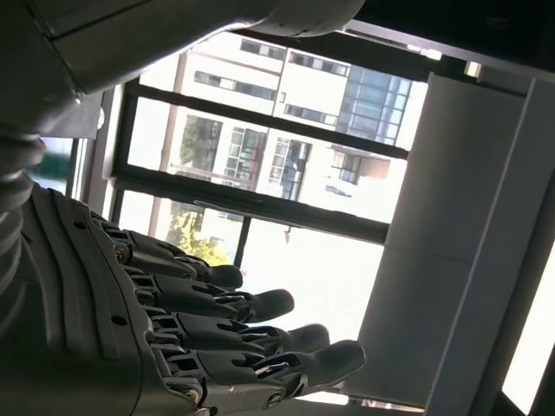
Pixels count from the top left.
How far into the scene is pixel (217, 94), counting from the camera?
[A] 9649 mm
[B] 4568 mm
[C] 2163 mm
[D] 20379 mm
C
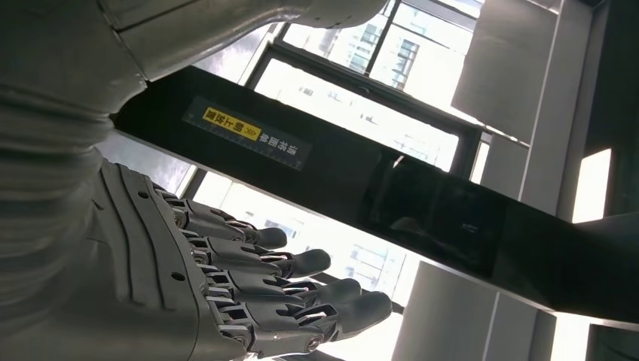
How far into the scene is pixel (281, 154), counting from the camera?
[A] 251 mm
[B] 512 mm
B
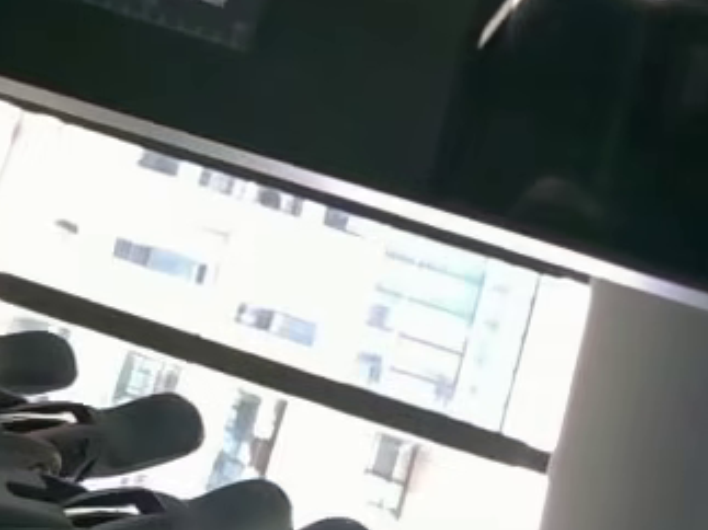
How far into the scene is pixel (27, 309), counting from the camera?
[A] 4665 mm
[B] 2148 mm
B
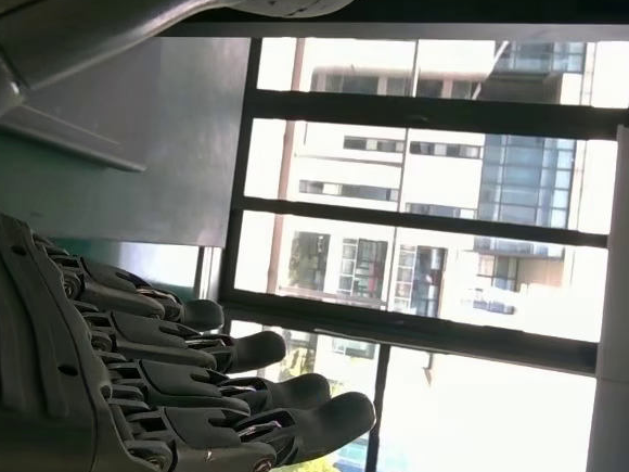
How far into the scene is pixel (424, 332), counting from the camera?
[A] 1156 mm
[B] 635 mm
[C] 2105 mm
C
